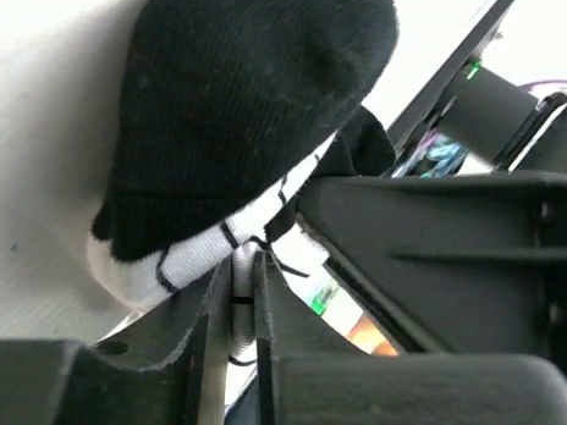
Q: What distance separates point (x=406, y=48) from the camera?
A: 8.3 in
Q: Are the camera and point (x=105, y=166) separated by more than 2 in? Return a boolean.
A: true
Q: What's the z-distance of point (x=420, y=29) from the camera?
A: 8.4 in
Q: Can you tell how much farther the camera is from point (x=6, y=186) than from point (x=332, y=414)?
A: 1.1 in
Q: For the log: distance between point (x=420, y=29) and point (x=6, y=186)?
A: 7.7 in
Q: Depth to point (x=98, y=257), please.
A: 3.5 in
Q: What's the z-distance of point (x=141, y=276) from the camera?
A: 3.8 in
